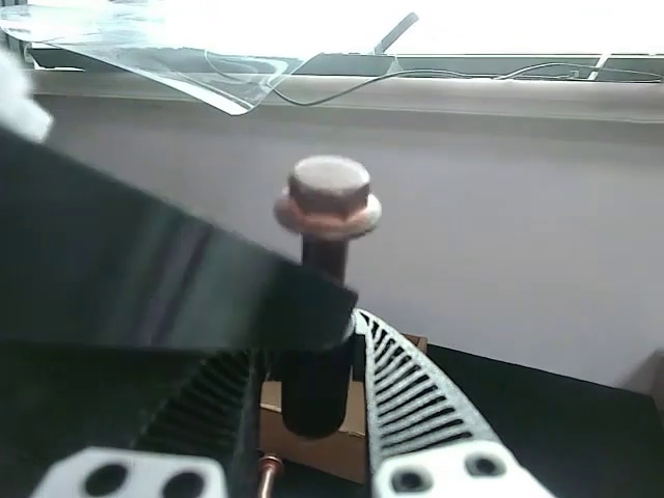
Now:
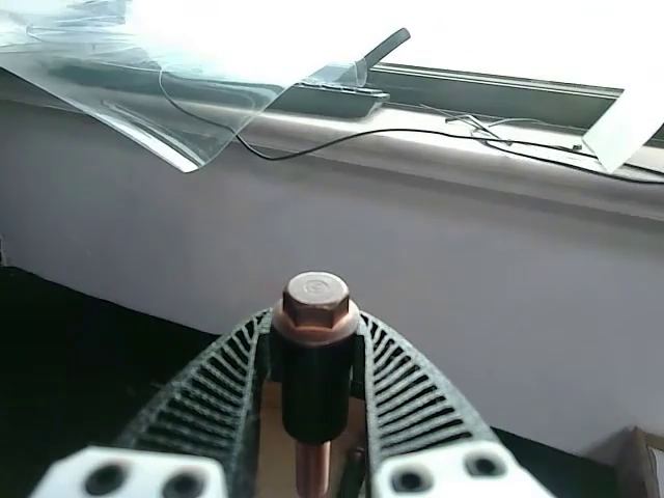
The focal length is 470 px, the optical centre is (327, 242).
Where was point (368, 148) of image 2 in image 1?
[389, 91]
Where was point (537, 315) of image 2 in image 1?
[556, 242]
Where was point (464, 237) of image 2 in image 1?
[480, 172]
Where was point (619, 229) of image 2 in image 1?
[625, 144]
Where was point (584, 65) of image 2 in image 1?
[584, 37]
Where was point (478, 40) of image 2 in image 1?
[484, 24]
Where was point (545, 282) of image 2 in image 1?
[560, 207]
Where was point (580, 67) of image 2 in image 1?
[580, 40]
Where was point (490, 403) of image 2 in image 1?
[517, 340]
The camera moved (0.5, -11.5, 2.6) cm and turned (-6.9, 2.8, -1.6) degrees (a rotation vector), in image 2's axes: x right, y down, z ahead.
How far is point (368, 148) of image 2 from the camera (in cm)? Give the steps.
In image 1: (389, 91)
Lens distortion: small
Corrected for the turn = (389, 91) rotated by (6.9, -2.8, 1.6) degrees = (373, 28)
Disparity in y = 28 - 148 = -120 px
Pixels from centre = 28 - 242 = -214 px
Depth = (focal length * move down - pixels from centre * move ahead) / disparity = (470 * (-11.5) - (-214) * 2.6) / (-120) = (-5405 - (-556.4)) / (-120) = -4848.6 / (-120) = 40.4 cm
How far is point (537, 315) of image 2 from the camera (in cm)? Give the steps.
In image 1: (556, 242)
Lens distortion: small
Corrected for the turn = (556, 242) rotated by (6.9, -2.8, 1.6) degrees = (530, 192)
Disparity in y = 192 - 315 = -123 px
Pixels from centre = 192 - 242 = -50 px
Depth = (focal length * move down - pixels from centre * move ahead) / disparity = (470 * (-11.5) - (-50) * 2.6) / (-123) = (-5405 - (-130)) / (-123) = -5275 / (-123) = 42.9 cm
